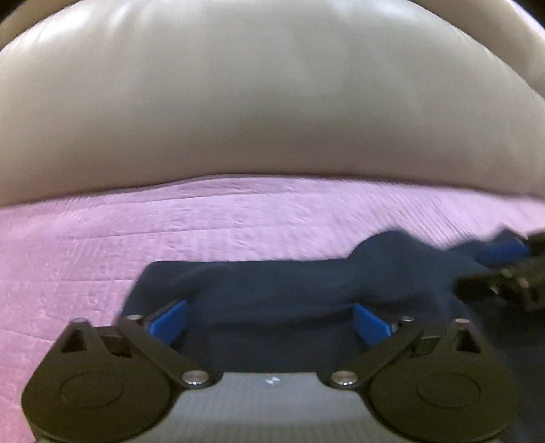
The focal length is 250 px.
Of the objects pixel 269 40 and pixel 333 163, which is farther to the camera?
pixel 333 163

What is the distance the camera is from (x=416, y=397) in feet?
0.145

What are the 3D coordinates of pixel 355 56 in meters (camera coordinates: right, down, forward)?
(0.118, -0.260, 0.272)

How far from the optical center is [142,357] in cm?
6.6

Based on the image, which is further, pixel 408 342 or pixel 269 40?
pixel 269 40

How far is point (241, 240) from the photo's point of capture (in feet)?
0.834

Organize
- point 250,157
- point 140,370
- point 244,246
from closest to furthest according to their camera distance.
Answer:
point 140,370
point 244,246
point 250,157

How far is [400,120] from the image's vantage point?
12.46 inches

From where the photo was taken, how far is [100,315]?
164mm

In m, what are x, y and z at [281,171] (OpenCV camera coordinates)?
(0.014, -0.099, 0.355)

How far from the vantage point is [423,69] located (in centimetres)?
28.5

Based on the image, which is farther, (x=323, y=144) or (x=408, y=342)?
(x=323, y=144)

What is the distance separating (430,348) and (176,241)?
0.779 feet

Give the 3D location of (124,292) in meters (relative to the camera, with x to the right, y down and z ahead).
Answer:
(-0.127, 0.045, 0.187)

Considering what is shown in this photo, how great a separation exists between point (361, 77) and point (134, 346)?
15.08 inches

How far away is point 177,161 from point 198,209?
86 mm

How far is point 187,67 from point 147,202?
0.615ft

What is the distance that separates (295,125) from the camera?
0.315m

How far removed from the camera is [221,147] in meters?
0.320

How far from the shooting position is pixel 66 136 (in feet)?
0.849

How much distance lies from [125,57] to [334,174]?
0.354m

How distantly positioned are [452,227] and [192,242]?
1.062ft

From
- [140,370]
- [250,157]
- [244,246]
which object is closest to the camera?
[140,370]
